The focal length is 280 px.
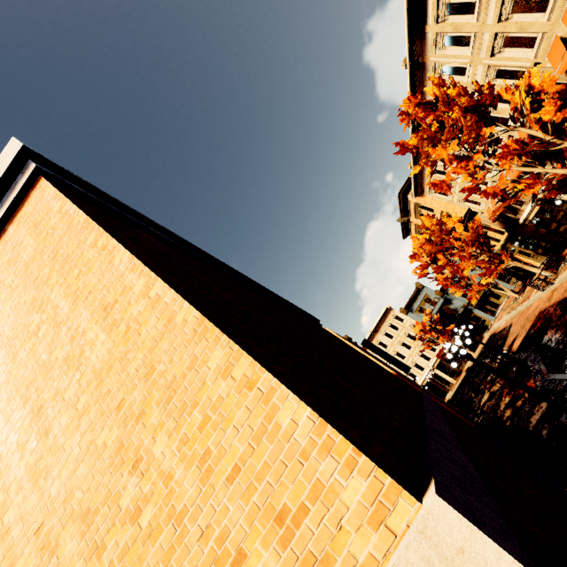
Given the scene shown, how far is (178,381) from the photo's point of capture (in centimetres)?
211

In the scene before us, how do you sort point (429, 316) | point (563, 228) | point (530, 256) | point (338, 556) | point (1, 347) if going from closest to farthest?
point (338, 556)
point (1, 347)
point (563, 228)
point (530, 256)
point (429, 316)

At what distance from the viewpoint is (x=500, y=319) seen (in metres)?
34.3

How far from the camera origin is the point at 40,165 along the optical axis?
4.56 meters

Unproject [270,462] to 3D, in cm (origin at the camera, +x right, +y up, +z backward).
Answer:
(-8, -105, -166)

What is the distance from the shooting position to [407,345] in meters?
44.5

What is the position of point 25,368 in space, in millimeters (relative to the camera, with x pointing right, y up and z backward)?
(-2729, -894, -2996)

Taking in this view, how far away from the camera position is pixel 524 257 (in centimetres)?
2958

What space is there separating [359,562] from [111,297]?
273 cm

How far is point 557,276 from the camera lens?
1983cm

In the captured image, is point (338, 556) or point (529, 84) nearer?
point (338, 556)

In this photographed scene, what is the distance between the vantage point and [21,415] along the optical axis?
2.79 meters

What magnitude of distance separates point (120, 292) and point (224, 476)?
6.14 ft

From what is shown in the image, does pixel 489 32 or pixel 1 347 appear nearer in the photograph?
pixel 1 347

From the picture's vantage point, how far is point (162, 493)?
6.22ft

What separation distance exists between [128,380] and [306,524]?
66.6 inches

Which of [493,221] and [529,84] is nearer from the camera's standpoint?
[529,84]

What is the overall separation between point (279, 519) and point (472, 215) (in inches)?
1337

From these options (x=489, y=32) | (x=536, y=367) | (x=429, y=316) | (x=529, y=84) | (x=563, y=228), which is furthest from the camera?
(x=429, y=316)

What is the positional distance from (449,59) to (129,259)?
22.2 metres

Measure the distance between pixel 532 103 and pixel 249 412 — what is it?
17.6 m

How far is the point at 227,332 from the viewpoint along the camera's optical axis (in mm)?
2152

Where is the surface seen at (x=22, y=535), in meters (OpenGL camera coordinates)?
(-2.13, -2.05, -2.31)
